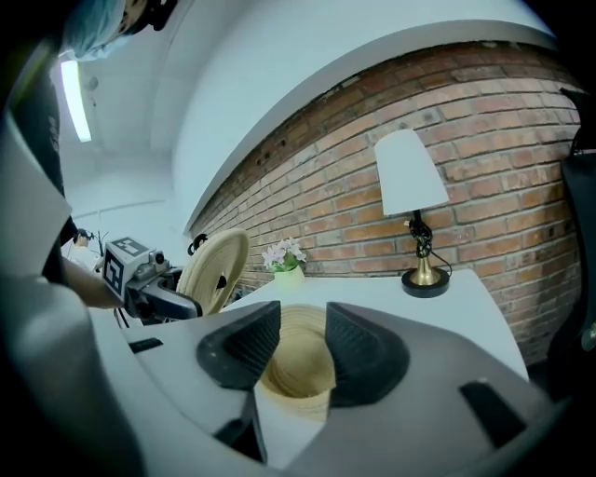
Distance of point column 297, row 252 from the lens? 22.8in
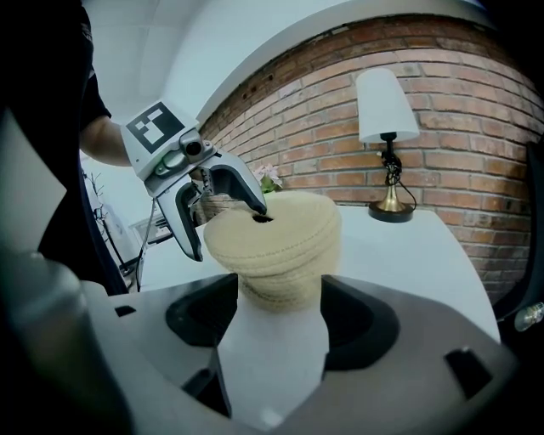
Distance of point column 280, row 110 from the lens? 19.1in
